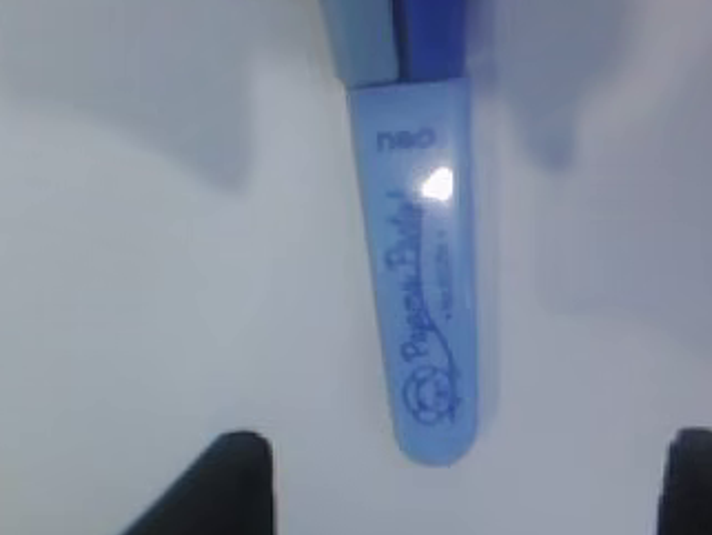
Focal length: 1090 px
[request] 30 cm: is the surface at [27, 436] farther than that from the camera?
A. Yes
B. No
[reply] B
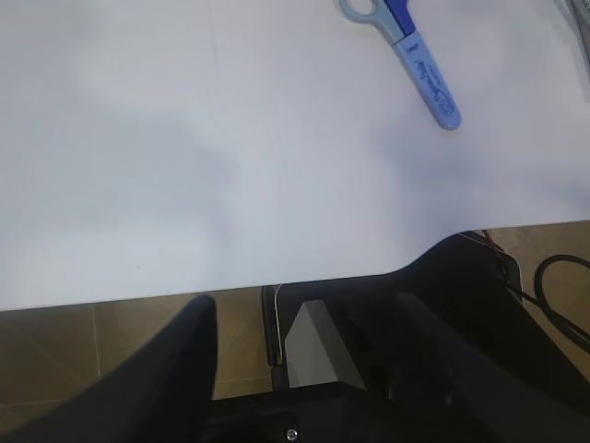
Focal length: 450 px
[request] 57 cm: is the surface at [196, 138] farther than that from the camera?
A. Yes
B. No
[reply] B
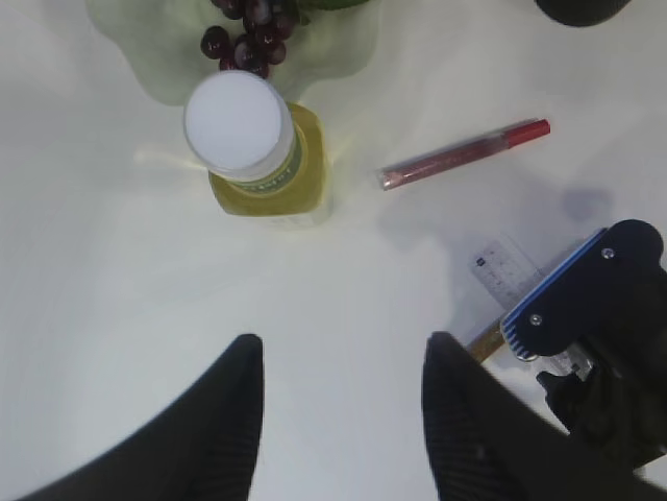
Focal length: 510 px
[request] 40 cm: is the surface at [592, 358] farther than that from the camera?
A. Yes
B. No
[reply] B
